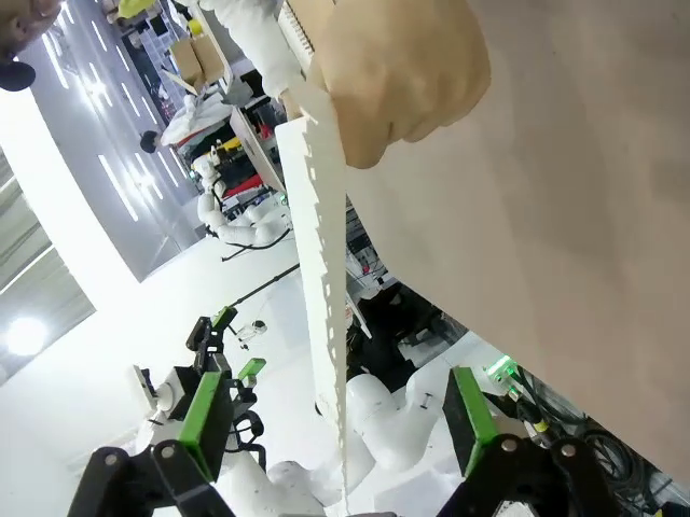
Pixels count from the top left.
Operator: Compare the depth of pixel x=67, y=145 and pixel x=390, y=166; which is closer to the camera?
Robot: pixel x=390, y=166
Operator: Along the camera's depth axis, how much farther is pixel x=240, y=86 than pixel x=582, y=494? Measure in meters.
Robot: 3.07
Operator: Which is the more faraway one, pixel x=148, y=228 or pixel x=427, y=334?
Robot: pixel x=148, y=228
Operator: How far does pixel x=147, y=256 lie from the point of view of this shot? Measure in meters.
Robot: 4.28
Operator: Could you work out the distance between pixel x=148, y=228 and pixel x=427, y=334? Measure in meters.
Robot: 3.63
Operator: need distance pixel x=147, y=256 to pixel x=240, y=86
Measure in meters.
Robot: 2.36
